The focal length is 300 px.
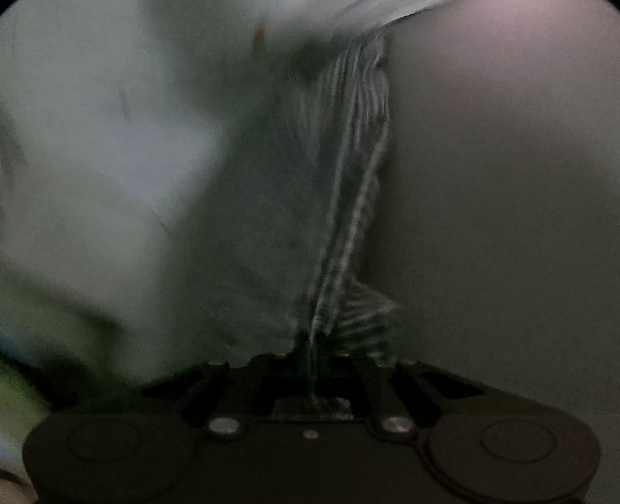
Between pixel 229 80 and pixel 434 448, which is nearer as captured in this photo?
pixel 434 448

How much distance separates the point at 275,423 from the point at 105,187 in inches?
39.20

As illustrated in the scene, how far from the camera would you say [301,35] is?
0.447 meters

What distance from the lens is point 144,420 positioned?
0.171 ft

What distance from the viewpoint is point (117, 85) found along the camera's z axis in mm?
496

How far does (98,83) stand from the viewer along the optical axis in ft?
1.558

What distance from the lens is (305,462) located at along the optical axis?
47 millimetres

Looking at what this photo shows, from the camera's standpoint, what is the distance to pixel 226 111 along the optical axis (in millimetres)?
601

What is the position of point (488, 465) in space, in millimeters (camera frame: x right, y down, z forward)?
(35, 41, 38)

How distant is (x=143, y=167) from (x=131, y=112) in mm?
194

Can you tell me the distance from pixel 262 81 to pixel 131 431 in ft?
2.090

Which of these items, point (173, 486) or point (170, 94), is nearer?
point (173, 486)

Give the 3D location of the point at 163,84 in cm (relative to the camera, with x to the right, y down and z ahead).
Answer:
(-32.4, -37.6, 51.9)

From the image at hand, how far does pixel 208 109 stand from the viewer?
59.2 centimetres

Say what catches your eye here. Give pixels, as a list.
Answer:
- shirt (347,198)

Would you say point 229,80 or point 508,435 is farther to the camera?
point 229,80

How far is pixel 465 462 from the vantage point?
0.040 m

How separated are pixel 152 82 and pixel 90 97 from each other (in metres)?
0.195
